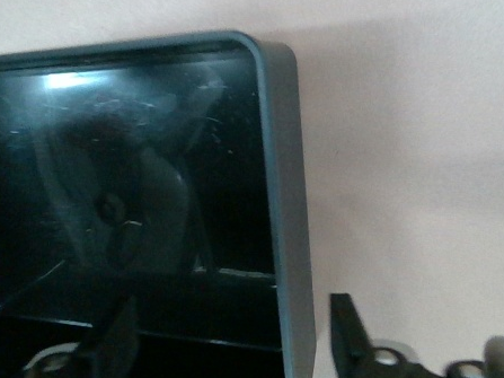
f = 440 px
Q1. tcp to the box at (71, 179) along the approach axis, how far
A1. 16.5 cm

Q2. Say whether the box is left of the gripper.
A2. yes

